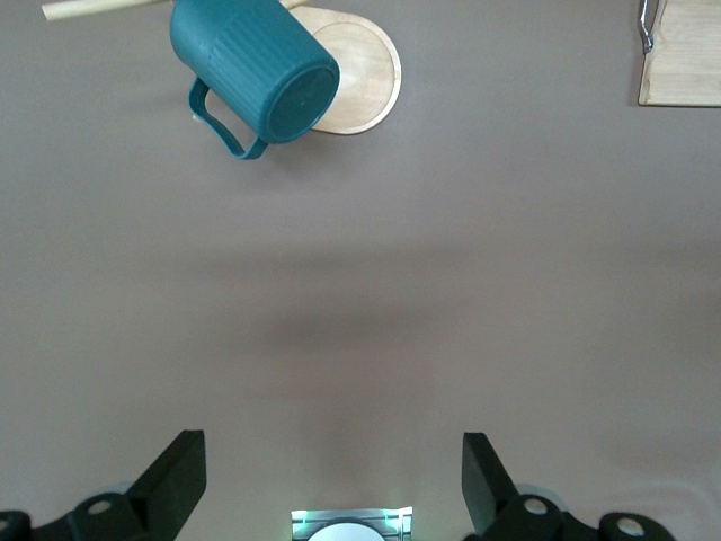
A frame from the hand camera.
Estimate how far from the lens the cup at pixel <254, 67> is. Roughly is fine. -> about 11 inches
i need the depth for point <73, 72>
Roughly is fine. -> about 20 inches
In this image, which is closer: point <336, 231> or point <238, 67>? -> point <238, 67>
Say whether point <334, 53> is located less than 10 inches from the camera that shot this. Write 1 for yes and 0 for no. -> 0
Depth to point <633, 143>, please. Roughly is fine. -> about 22 inches
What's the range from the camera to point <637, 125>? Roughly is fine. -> about 22 inches
